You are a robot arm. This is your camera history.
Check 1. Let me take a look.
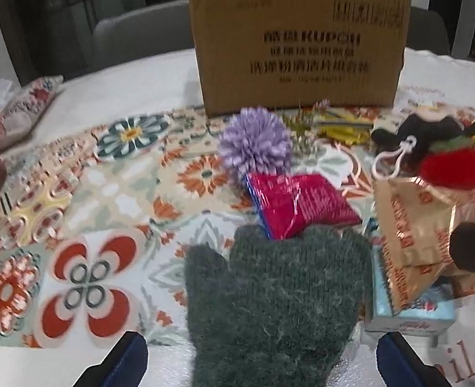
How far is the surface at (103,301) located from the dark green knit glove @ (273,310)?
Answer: As the crow flies, the surface at (103,301) to the dark green knit glove @ (273,310) is 12.5 cm.
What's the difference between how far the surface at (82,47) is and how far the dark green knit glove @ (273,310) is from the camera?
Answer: The distance from the camera to the surface at (82,47) minus the distance to the dark green knit glove @ (273,310) comes out to 121.3 cm.
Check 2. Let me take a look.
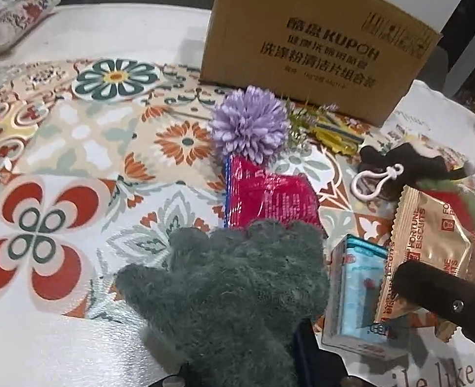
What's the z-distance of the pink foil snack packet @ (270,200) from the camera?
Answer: The picture puts the pink foil snack packet @ (270,200) at a depth of 18.7 cm.
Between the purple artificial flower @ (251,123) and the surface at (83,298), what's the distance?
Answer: The distance of the purple artificial flower @ (251,123) from the surface at (83,298) is about 14.9 cm.
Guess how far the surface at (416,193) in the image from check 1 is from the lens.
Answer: Along the camera's viewing axis, the surface at (416,193) in the image from check 1 is 13.2 cm out.
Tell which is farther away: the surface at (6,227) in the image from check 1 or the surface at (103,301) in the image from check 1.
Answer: Of the surface at (6,227) in the image from check 1 and the surface at (103,301) in the image from check 1, the one sitting further away is the surface at (6,227) in the image from check 1.
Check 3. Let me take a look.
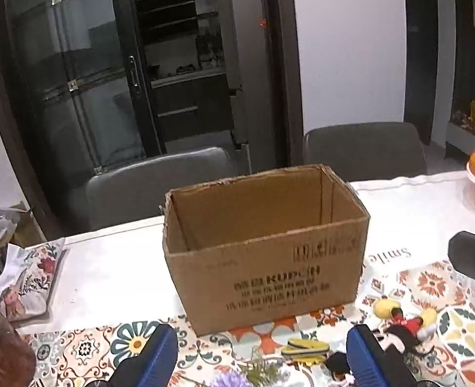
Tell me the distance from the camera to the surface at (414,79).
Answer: Relative to the camera, the surface at (414,79) sits at a depth of 261.1 cm.
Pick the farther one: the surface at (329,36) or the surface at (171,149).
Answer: Between the surface at (329,36) and the surface at (171,149), the one lying at greater depth is the surface at (171,149).
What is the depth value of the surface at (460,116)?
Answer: Looking through the camera, the surface at (460,116) is about 212.0 cm away.
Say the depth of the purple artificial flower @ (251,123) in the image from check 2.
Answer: Looking through the camera, the purple artificial flower @ (251,123) in the image from check 2 is about 19.9 cm away.
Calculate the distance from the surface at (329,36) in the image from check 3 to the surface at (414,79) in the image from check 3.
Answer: As the crow flies, the surface at (329,36) in the image from check 3 to the surface at (414,79) in the image from check 3 is 200.7 cm.
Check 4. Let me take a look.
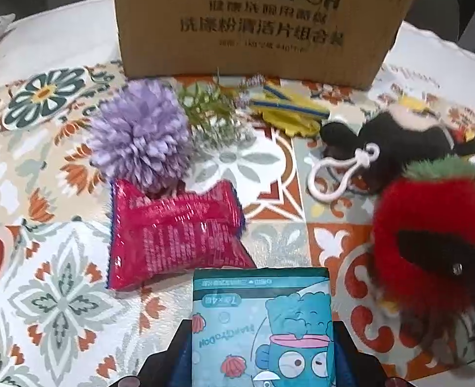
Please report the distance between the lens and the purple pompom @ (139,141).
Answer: Along the camera's viewing axis, the purple pompom @ (139,141) is 14.4 cm out.
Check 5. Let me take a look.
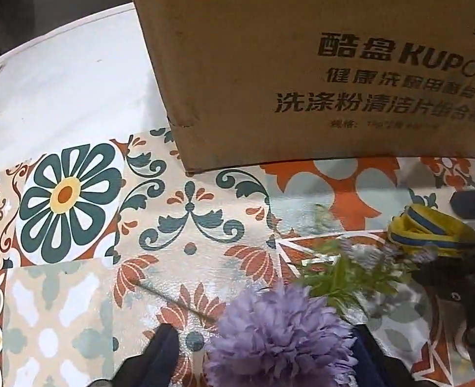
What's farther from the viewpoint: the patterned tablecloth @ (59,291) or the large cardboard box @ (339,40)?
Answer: Of the patterned tablecloth @ (59,291) and the large cardboard box @ (339,40), the one with the larger depth is the patterned tablecloth.
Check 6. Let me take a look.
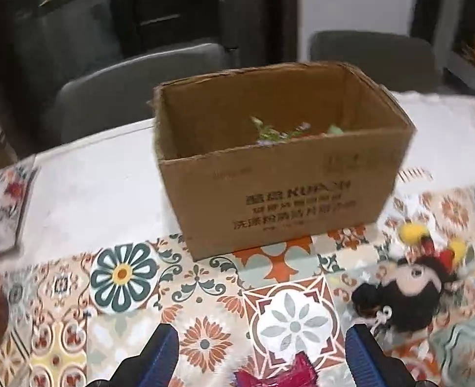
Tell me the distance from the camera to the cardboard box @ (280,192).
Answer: The camera sees the cardboard box @ (280,192) at a depth of 27.3 cm.
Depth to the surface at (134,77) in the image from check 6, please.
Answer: The z-distance from the camera to the surface at (134,77) in the image from check 6 is 55.2 cm.
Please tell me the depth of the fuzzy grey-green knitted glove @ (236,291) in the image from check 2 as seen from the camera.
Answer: Looking through the camera, the fuzzy grey-green knitted glove @ (236,291) in the image from check 2 is about 10.1 cm away.
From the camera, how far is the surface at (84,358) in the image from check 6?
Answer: The surface at (84,358) in the image from check 6 has a depth from the camera of 26.4 cm.
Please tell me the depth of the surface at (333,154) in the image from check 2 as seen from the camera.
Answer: From the lens, the surface at (333,154) in the image from check 2 is about 28.2 cm away.
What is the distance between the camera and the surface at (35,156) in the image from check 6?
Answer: The depth of the surface at (35,156) in the image from check 6 is 51.4 cm.
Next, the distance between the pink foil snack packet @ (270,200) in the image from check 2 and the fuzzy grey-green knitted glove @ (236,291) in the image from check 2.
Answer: In the real scene, the pink foil snack packet @ (270,200) in the image from check 2 and the fuzzy grey-green knitted glove @ (236,291) in the image from check 2 are separated by 9.4 cm, point to point.
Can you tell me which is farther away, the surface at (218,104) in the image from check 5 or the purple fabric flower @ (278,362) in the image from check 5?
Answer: Out of the surface at (218,104) in the image from check 5 and the purple fabric flower @ (278,362) in the image from check 5, the one further from the camera is the surface at (218,104) in the image from check 5.
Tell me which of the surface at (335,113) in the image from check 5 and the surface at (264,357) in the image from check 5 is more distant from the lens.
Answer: Ranking the surface at (335,113) in the image from check 5 and the surface at (264,357) in the image from check 5 by depth, the farther comes out as the surface at (335,113) in the image from check 5.
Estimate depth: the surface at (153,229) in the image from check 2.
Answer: The picture puts the surface at (153,229) in the image from check 2 at a depth of 18.4 cm.
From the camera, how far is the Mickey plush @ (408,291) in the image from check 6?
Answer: The Mickey plush @ (408,291) in the image from check 6 sits 22.9 cm from the camera.
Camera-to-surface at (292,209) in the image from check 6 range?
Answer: Seen from the camera, the surface at (292,209) in the image from check 6 lies at a depth of 29.6 cm.
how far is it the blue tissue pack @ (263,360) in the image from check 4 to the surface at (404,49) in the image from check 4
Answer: Taking depth into account, the blue tissue pack @ (263,360) in the image from check 4 and the surface at (404,49) in the image from check 4 are 47.7 cm apart.
